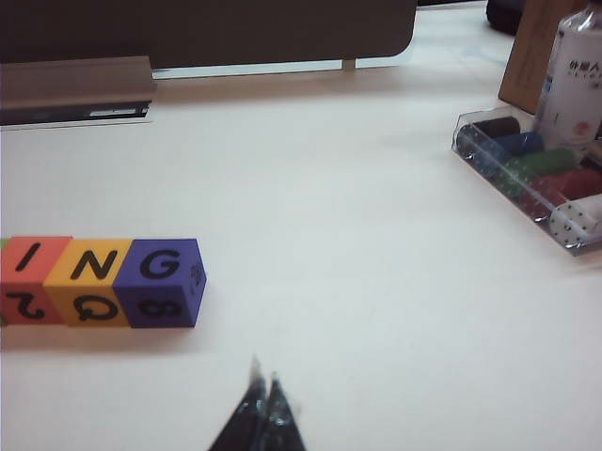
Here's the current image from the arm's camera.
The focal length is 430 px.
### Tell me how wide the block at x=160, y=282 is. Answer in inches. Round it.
3in

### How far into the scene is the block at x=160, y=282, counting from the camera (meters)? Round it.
0.31m

